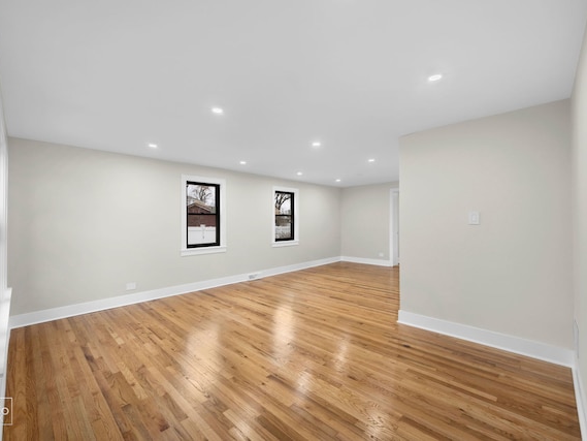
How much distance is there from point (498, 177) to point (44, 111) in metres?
4.49

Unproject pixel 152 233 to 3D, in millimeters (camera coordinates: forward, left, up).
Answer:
(4434, 2362, -225)

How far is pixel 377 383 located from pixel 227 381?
3.91ft

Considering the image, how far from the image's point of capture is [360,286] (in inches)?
202

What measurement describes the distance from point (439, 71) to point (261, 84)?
1305 mm

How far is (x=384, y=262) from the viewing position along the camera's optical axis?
7.30 m

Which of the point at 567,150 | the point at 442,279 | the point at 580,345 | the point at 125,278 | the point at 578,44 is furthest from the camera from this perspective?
the point at 125,278

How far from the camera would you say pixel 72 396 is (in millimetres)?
1988

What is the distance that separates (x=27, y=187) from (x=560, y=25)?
5.27 meters

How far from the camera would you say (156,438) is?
1576 mm

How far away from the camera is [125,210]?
13.6 ft

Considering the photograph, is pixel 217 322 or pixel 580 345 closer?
pixel 580 345

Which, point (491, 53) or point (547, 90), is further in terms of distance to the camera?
point (547, 90)

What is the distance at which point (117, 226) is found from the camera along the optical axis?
4.07 meters

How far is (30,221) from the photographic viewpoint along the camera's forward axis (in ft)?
11.2

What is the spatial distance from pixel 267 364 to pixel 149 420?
957mm

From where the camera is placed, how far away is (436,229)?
2.95 m

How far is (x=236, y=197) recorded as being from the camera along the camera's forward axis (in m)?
5.62

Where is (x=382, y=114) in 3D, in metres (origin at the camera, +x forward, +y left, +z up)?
(2.59, -0.89, 1.06)

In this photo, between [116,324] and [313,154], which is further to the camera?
[313,154]

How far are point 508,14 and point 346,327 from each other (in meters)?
3.02

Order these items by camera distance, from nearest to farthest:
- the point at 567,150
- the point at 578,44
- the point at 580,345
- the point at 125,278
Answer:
the point at 578,44 → the point at 580,345 → the point at 567,150 → the point at 125,278

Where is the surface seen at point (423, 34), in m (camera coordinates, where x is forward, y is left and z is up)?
(1.47, -0.74, 1.05)
